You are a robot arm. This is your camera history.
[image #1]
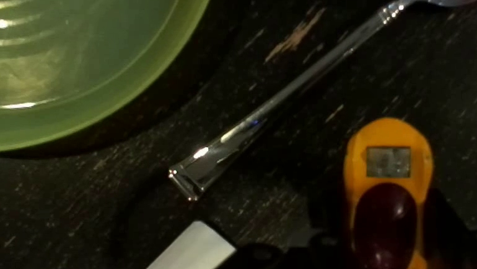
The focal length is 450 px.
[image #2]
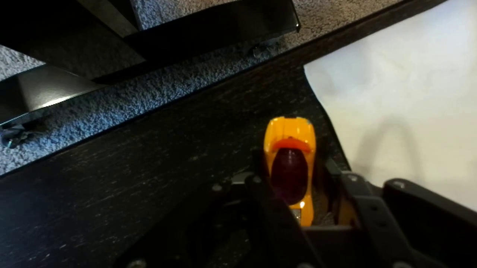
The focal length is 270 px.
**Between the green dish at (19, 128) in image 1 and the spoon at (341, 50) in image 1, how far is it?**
My estimate is 13 cm.

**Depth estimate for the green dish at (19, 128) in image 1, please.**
About 18 cm from the camera.

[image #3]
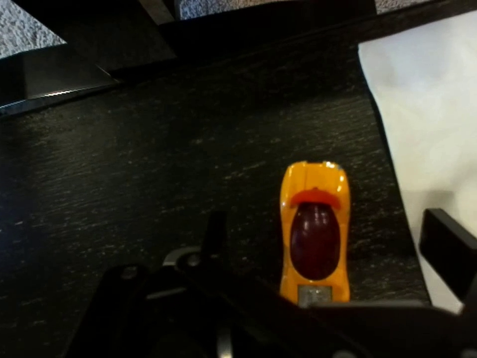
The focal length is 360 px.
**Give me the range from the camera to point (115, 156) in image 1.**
Approximately 19 cm.

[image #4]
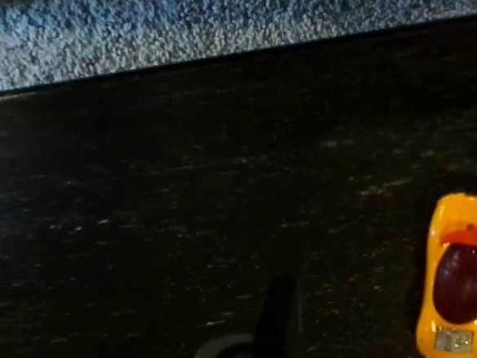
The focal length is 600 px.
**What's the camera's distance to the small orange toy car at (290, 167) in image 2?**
Maybe 15 cm.

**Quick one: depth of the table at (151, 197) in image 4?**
It's about 26 cm away.

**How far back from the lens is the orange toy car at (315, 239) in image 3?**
15 cm from the camera.

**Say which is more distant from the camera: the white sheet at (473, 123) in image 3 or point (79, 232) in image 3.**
My answer is point (79, 232) in image 3.

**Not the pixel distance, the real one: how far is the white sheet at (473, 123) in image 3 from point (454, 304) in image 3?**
8 cm

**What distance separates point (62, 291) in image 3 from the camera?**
19 cm.

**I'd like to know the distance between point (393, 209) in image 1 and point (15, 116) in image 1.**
Around 15 cm, point to point.

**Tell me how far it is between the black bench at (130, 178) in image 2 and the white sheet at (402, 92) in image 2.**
Roughly 18 cm in a straight line.

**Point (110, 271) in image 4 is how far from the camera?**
Roughly 27 cm.

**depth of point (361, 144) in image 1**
15 cm or so.

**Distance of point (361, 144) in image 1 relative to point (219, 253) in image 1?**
8 cm

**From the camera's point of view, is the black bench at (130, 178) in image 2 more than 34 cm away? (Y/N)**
N

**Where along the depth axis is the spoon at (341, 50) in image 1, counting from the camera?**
The spoon at (341, 50) in image 1 sits about 19 cm away.

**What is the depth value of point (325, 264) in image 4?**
The camera is 25 cm from point (325, 264) in image 4.

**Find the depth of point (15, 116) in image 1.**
Maybe 19 cm.

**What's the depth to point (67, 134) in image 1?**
The camera is 18 cm from point (67, 134) in image 1.

